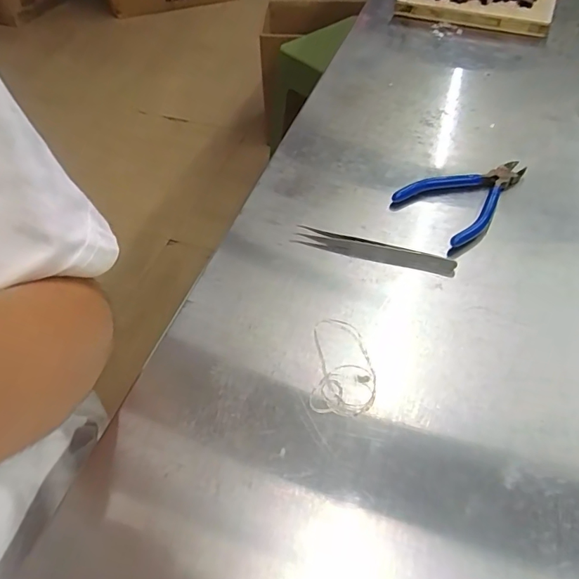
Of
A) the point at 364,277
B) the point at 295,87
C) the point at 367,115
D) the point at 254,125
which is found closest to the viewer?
the point at 364,277

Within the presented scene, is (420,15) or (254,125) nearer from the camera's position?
(420,15)

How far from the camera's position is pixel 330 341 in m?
0.332

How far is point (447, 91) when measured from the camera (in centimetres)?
51.2

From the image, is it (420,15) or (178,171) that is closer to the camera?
(420,15)

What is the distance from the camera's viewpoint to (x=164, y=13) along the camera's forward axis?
87.47 inches

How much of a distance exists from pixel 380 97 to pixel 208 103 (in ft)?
4.463

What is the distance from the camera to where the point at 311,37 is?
4.206ft

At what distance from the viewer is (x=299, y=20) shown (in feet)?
4.452

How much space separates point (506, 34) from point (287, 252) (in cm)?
45.7

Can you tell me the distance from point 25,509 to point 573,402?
0.364m

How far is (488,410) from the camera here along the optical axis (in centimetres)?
29.6

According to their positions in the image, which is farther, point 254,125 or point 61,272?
point 254,125

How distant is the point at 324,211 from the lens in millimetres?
410

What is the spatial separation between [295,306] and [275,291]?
22 millimetres

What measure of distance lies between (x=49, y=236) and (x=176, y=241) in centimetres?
115.8

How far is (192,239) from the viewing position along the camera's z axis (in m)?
1.339

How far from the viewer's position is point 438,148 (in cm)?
45.6

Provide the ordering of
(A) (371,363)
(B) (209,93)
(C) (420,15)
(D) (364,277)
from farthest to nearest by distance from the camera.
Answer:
(B) (209,93)
(C) (420,15)
(D) (364,277)
(A) (371,363)

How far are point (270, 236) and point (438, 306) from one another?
0.486ft

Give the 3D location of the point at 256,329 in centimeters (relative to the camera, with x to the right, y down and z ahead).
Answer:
(-2.4, 2.9, 34.0)

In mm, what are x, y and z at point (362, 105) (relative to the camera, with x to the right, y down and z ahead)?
(81, -204, 516)

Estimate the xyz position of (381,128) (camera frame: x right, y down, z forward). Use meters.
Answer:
(0.096, -0.169, 0.490)
